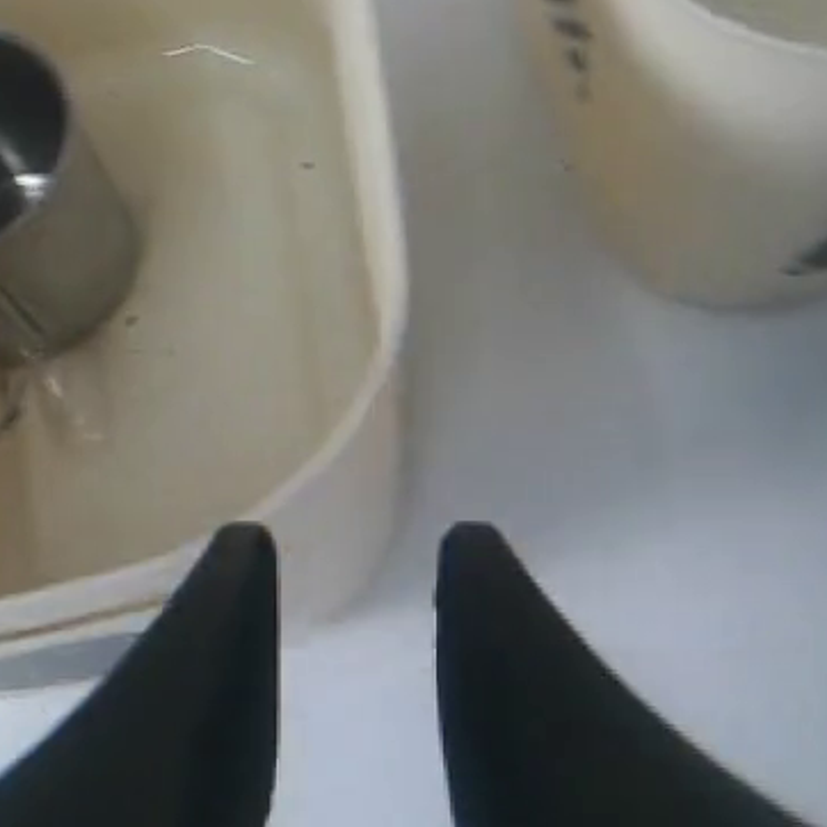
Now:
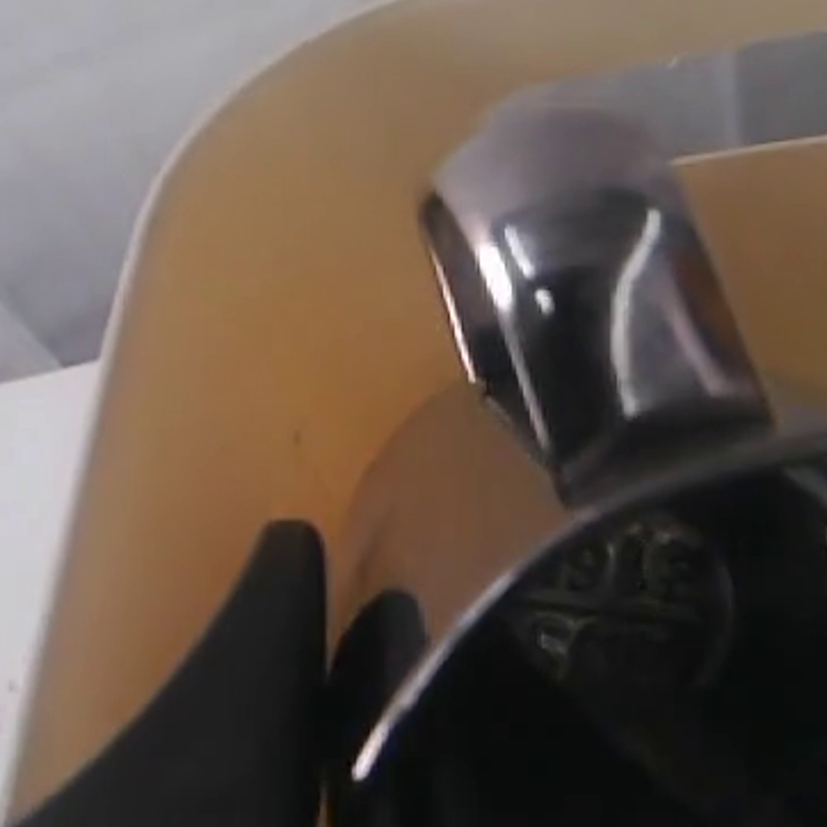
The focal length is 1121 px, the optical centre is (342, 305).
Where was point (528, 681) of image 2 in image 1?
on the gripper
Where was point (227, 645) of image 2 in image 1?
on the gripper
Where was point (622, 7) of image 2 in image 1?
out of view
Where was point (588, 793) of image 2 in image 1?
on the gripper
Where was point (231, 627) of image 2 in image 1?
on the gripper
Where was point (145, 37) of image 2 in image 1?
out of view
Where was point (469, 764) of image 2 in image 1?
on the gripper
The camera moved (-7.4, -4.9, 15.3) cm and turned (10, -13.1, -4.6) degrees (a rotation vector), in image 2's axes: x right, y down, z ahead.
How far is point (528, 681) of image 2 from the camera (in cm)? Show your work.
In image 1: it moves with the camera, so can't triangulate
Depth by eye ≈ 8.5 cm
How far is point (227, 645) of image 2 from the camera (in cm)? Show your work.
In image 1: it moves with the camera, so can't triangulate
Depth by eye ≈ 9.0 cm
